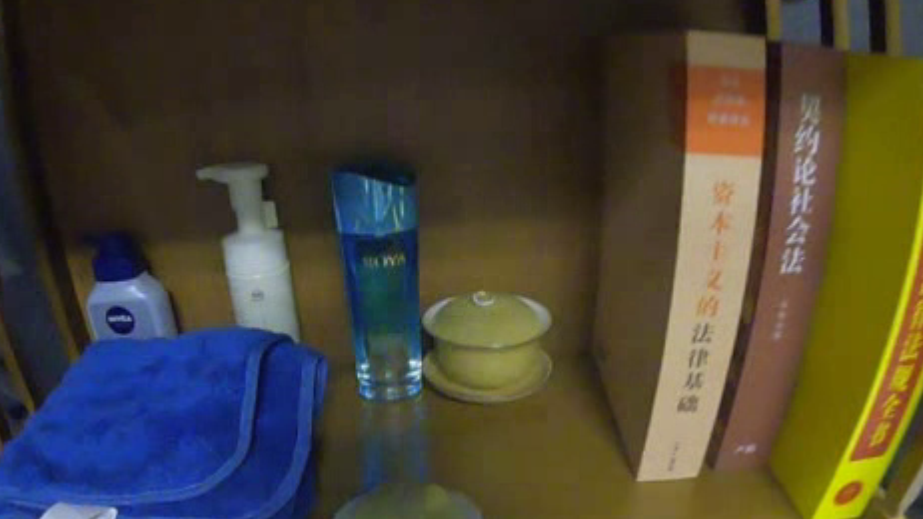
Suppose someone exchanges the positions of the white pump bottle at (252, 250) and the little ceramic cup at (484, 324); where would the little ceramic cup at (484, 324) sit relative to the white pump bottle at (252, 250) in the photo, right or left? left
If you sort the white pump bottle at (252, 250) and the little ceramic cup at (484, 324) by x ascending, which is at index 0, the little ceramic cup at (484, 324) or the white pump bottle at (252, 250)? the white pump bottle
